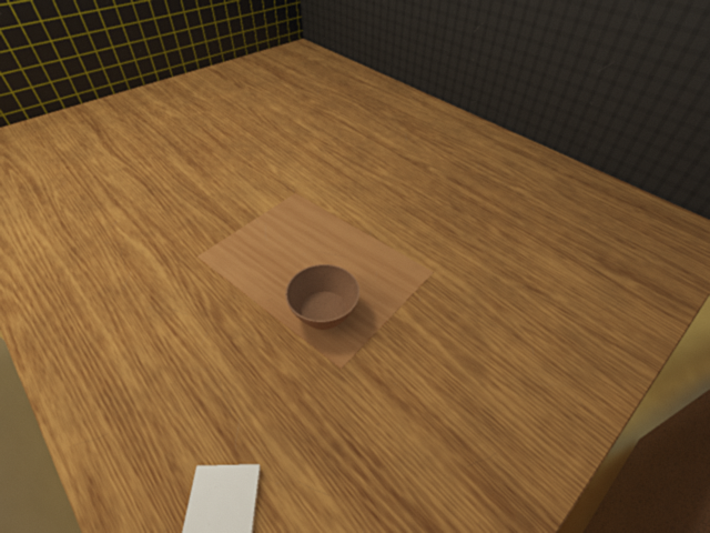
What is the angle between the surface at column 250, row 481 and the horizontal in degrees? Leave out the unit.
0
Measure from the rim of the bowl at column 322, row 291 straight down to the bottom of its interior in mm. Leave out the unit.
39
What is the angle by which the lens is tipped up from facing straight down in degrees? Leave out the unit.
43
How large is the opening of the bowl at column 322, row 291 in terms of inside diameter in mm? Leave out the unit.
94
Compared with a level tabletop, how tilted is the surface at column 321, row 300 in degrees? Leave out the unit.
0
